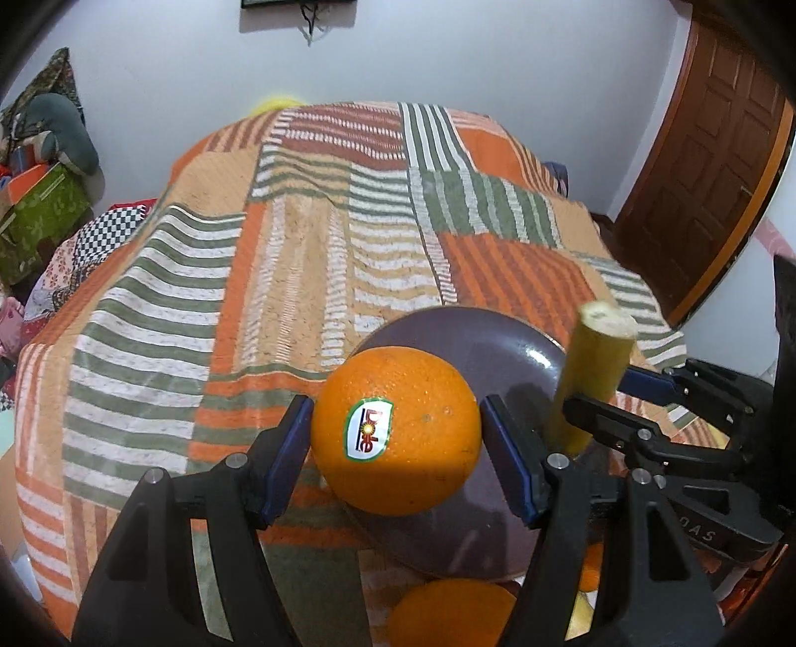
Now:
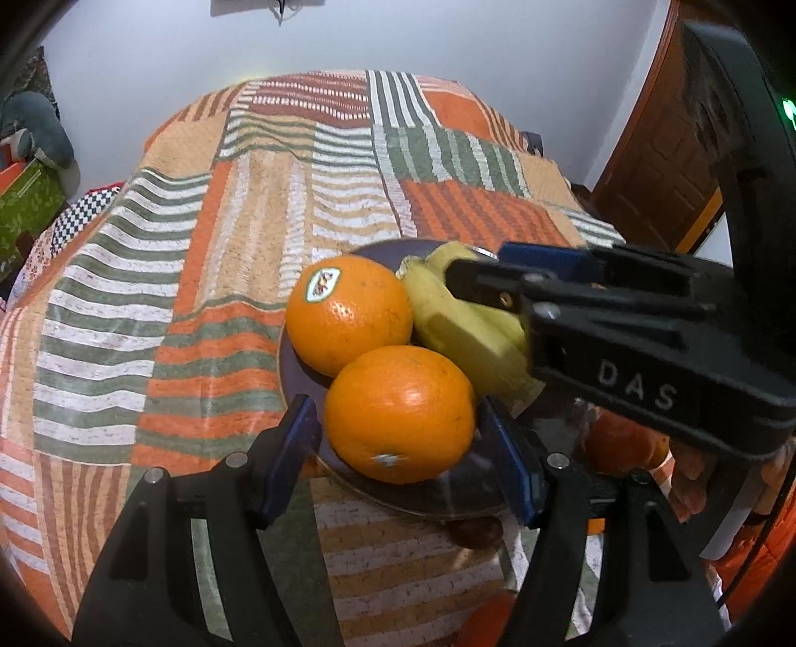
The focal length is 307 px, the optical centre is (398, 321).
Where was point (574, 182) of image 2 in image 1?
[597, 214]
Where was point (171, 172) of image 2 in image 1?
[202, 209]
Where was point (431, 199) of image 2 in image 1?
[468, 256]
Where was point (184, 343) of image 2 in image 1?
[224, 406]
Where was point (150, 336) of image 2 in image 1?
[186, 393]
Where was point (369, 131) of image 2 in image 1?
[405, 174]
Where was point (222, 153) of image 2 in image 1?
[255, 192]
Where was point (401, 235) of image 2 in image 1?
[442, 301]
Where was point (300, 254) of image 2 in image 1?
[342, 320]
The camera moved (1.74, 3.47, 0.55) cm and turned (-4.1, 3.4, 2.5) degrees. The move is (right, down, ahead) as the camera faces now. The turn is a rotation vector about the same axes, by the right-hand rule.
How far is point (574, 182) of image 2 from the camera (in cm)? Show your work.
Same point in image 1: (597, 214)
Lens distortion: too large to triangulate
Depth by eye ≈ 175.1 cm
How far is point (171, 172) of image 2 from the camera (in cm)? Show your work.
Same point in image 1: (202, 209)
Lens distortion: too large to triangulate
Depth by eye ≈ 23.6 cm
